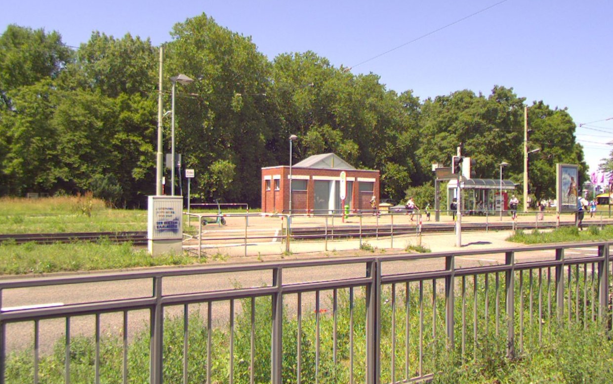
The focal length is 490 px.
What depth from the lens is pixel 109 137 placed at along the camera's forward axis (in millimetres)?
48789

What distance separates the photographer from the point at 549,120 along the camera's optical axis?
67.5m

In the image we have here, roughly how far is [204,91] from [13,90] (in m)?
29.0

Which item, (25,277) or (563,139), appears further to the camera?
(563,139)

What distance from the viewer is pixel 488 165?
201 ft

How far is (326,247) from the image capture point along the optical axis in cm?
1376

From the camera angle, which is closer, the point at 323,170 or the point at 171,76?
the point at 171,76

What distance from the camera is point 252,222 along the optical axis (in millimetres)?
23422

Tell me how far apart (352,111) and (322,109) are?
24.6 feet

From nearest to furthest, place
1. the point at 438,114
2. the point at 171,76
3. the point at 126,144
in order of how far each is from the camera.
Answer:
the point at 171,76
the point at 126,144
the point at 438,114

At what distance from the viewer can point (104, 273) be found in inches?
386

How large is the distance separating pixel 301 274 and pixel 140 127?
153 feet

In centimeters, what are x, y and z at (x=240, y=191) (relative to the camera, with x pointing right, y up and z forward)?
(-858, 8, 6196)

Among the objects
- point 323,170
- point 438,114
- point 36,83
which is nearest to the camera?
point 323,170

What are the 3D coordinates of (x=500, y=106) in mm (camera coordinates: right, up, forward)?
(24129, 10293, 62324)

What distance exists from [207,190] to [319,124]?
1963 cm

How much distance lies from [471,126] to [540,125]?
33.5ft

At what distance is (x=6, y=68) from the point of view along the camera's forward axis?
5800 centimetres

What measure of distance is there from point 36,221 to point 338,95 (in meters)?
56.5

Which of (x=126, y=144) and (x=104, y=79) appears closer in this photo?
(x=126, y=144)

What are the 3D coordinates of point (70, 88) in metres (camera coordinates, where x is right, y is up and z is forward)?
(-24.36, 10.18, 48.67)

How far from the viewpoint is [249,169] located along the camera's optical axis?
198 ft

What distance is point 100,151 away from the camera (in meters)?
48.2
